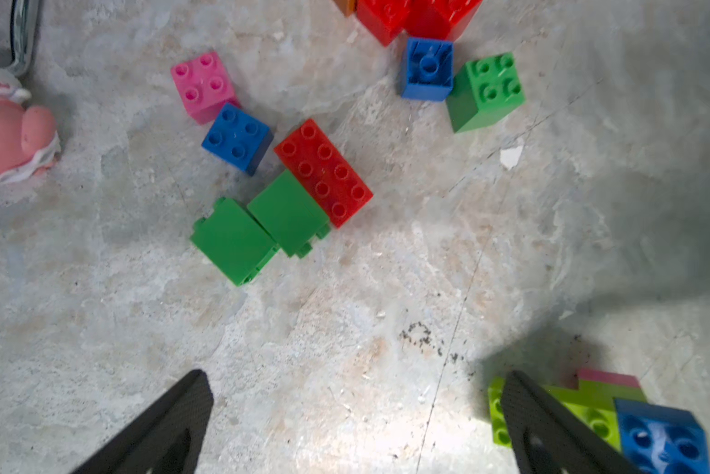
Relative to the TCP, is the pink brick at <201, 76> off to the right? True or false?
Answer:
false
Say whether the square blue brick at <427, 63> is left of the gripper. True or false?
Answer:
false
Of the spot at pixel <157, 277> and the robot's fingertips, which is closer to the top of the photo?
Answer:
the spot at pixel <157, 277>
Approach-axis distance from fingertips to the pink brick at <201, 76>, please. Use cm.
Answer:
15.1cm
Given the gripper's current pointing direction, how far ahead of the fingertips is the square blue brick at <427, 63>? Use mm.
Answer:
170mm
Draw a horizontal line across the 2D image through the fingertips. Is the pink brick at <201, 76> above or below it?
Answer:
above
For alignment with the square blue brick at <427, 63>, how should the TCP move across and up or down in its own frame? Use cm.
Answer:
right: 5.0cm / up: 7.2cm
